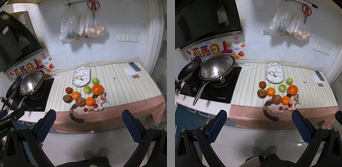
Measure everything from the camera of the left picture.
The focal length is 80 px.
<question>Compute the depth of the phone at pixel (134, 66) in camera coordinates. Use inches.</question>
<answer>27.7 in</answer>
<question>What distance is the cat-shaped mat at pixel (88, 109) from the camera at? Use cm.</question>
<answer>52.2 cm</answer>
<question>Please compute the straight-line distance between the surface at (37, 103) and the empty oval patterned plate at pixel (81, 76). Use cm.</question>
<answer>50.4 cm</answer>
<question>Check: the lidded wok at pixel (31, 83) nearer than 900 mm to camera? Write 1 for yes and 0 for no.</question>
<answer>1</answer>
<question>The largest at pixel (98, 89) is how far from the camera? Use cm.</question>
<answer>54.7 cm</answer>
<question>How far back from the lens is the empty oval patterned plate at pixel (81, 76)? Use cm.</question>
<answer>76.3 cm</answer>
